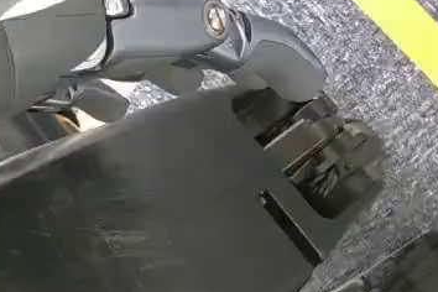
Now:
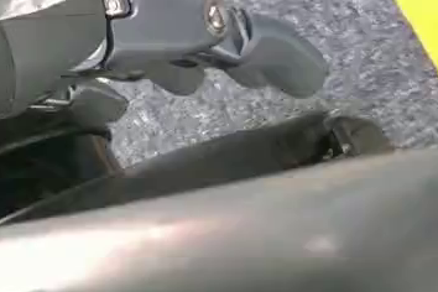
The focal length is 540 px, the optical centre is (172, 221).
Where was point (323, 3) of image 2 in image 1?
[286, 17]
